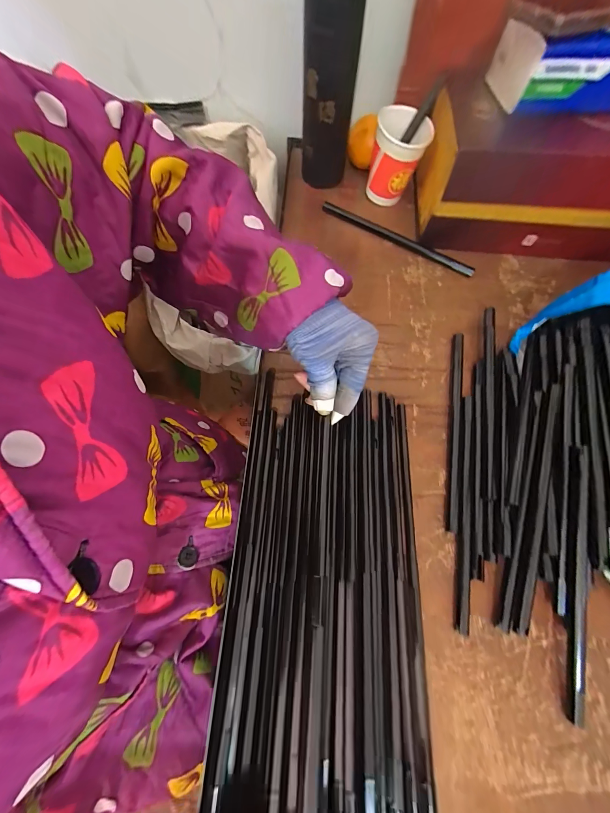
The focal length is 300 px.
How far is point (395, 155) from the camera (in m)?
0.379
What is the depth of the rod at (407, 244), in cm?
41.9
